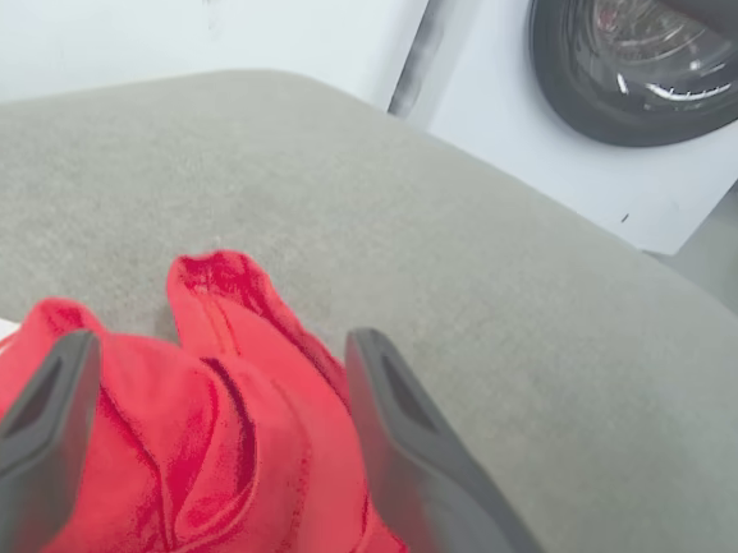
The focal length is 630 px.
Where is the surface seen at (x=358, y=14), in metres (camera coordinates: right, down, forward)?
(-0.019, -0.401, 0.981)

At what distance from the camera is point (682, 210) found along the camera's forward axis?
128.0 cm

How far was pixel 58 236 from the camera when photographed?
0.255m

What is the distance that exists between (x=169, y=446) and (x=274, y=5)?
784 millimetres

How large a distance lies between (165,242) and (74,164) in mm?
76

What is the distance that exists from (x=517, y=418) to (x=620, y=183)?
1050 mm

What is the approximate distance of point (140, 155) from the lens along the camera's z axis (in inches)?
13.25

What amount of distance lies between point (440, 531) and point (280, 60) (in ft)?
2.919

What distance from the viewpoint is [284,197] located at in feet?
1.162

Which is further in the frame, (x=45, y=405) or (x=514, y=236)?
(x=514, y=236)

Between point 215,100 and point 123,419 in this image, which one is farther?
point 215,100

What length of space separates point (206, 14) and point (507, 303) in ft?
1.820

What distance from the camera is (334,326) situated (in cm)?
27.7

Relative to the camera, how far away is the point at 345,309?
291mm

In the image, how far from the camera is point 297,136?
429mm

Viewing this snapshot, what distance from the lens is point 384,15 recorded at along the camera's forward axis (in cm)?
104.4

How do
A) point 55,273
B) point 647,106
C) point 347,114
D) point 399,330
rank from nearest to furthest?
point 55,273, point 399,330, point 347,114, point 647,106

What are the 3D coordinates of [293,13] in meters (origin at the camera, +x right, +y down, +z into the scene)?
(-0.103, -0.355, 0.849)

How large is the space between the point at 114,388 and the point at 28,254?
137 mm

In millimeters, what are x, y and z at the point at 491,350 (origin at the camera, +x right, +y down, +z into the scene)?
(57, 35, 312)

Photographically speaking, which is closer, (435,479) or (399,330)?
(435,479)

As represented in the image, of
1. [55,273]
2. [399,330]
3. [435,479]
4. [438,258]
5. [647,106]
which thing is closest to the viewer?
[435,479]

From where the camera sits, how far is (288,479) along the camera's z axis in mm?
138
